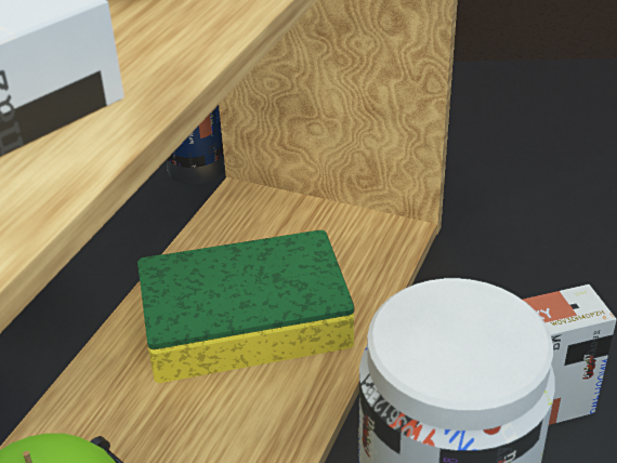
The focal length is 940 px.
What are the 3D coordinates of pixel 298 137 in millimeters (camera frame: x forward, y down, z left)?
(630, -63, 7)

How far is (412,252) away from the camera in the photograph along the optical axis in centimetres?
60.4

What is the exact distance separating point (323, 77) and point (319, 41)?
2.5cm

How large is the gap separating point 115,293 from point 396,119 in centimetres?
20.8

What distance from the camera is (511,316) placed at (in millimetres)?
362

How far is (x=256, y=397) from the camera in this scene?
0.512 m

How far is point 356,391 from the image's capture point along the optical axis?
1.700 feet

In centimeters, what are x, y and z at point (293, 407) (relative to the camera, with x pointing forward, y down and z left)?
(50.5, 9.4, 0.8)

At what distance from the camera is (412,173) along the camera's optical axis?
610mm

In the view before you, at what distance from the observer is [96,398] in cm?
51.5

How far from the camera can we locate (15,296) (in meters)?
0.208

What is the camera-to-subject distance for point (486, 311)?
1.198ft

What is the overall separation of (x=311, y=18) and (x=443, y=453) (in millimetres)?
316

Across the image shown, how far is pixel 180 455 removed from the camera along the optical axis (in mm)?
482

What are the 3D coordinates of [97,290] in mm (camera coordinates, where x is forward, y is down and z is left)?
(598, 37, 132)

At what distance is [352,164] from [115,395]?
0.717 feet

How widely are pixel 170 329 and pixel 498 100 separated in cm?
38.4
